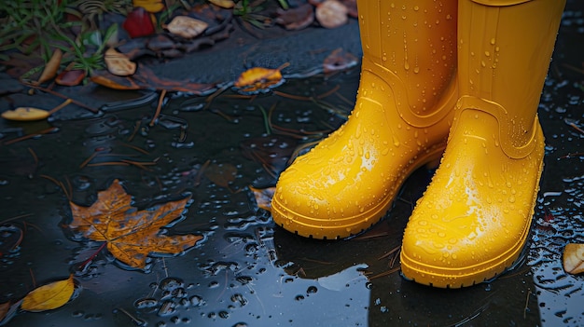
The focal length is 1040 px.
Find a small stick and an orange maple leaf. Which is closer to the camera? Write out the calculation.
Small stick: pixel (63, 97), depth ≈ 134.2 cm
Orange maple leaf: pixel (131, 226), depth ≈ 110.7 cm
Compare the depths: 110.7 < 134.2
Closer: orange maple leaf
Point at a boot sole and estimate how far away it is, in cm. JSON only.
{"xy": [361, 219], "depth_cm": 106.9}
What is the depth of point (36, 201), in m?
1.16
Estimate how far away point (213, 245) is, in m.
1.09
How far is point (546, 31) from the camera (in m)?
0.95
